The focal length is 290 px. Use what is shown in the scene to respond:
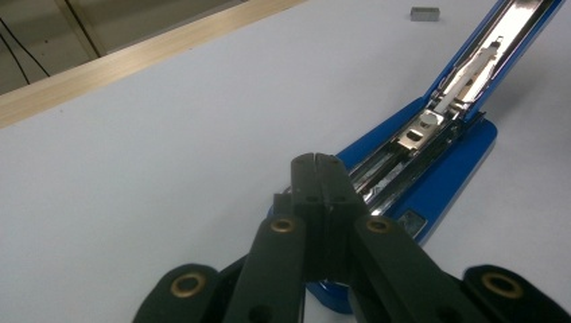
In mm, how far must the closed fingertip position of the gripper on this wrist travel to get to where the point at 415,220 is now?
47

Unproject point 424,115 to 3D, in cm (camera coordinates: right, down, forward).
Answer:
(6.5, -2.2, 13.7)

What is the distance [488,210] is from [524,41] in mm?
85

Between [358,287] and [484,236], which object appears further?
[484,236]

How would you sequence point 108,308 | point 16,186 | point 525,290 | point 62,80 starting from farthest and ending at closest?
point 62,80, point 16,186, point 108,308, point 525,290

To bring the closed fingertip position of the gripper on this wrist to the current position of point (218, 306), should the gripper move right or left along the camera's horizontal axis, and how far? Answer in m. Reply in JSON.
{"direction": "left", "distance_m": 0.023}

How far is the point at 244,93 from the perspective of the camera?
210 mm

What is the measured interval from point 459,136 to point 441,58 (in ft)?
0.37

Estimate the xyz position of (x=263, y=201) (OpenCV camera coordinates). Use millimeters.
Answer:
(-11, 20, 148)

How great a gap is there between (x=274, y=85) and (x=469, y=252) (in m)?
0.16

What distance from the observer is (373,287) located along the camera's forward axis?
62 millimetres

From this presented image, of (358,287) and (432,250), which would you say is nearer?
(358,287)

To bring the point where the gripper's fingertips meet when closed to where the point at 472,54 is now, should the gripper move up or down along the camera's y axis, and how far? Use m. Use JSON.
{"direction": "up", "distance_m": 0.063}

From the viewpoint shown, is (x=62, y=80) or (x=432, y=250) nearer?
(x=432, y=250)

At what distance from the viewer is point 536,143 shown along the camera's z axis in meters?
0.16

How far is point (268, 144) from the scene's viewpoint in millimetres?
174

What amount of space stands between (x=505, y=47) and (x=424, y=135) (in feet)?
0.21

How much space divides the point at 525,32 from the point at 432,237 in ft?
0.36

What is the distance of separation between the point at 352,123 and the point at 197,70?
0.13m

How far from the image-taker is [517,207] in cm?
13.7

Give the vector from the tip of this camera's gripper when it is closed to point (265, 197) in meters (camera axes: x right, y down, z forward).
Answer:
(-0.020, 0.011, 0.036)

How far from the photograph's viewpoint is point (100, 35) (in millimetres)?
1144

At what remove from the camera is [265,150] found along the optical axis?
17.2 centimetres

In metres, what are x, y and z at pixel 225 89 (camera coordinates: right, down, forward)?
(-0.044, -0.053, 0.214)

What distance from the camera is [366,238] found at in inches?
2.61

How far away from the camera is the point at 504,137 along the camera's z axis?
0.547 ft

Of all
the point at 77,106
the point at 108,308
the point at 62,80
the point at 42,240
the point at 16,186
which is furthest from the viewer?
the point at 62,80
